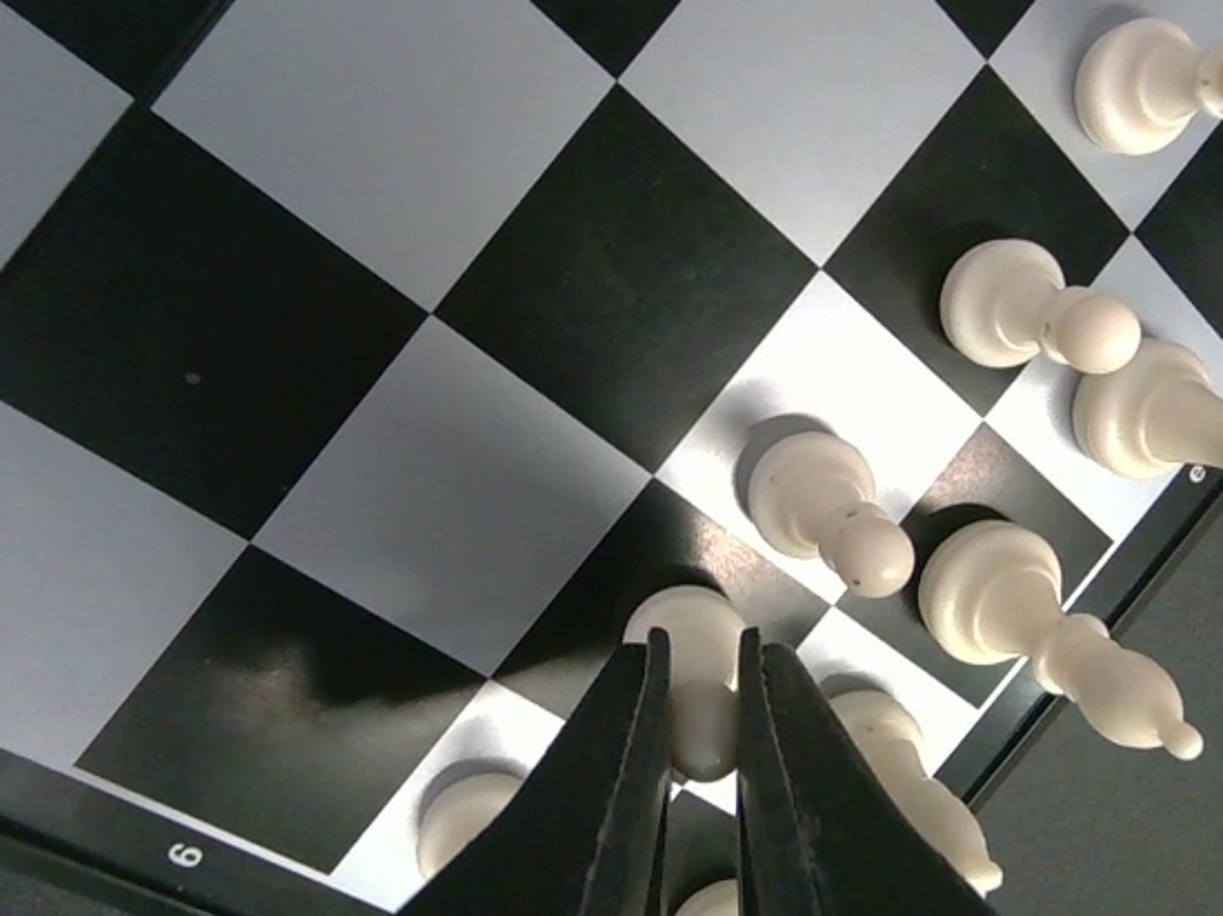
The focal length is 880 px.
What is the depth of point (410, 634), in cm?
10.1
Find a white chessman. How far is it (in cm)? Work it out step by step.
Position in the image: (992, 583)
Opposite edges: (943, 544), (1147, 748)
Span in pixels = sqrt((1147 - 943)^2 + (748 - 544)^2) = 288 px
Physical span: about 3.3 cm
Distance from the camera = focal length * physical span / span in pixels = 880 * 3.3 / 288 = 10.1 cm
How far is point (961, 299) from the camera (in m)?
0.10
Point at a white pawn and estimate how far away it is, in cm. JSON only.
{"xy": [1146, 81], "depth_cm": 10.0}
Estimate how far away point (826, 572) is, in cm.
11.4
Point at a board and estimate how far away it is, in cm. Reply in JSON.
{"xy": [448, 198], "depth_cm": 9.0}
